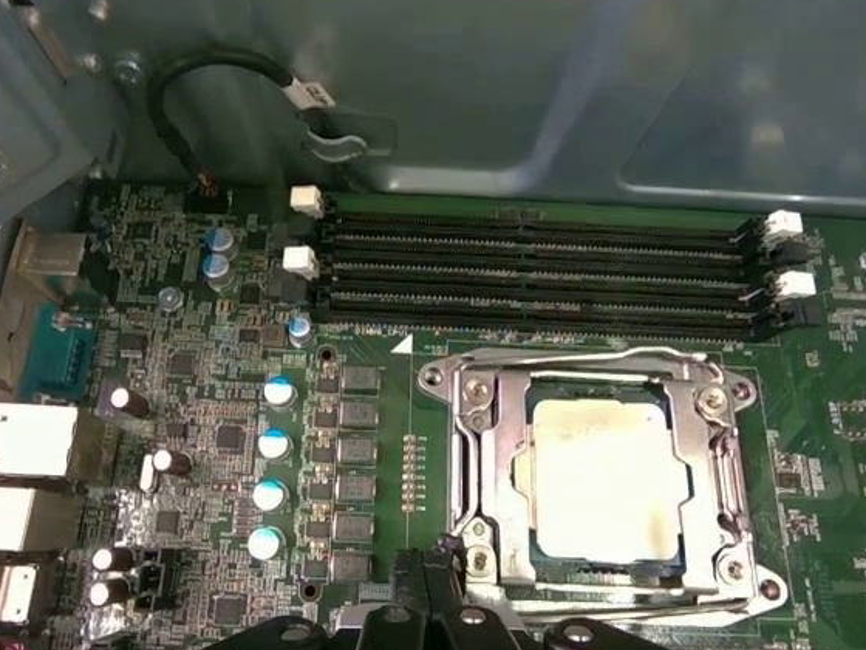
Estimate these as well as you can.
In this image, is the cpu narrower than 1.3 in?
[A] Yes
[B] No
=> B
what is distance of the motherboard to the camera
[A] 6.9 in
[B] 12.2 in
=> A
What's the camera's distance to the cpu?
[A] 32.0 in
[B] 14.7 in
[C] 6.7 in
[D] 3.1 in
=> C
